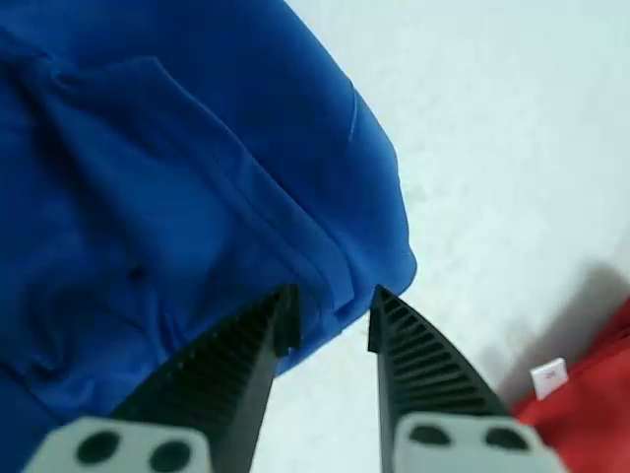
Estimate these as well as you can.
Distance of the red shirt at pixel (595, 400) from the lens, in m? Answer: 0.184 metres
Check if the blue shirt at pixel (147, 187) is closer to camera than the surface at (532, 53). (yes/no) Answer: yes
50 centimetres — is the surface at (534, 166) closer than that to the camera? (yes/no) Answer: yes
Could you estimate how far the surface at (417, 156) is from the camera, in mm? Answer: 192 millimetres
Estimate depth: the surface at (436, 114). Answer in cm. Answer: 19.4 centimetres
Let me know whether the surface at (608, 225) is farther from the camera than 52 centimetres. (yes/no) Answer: no
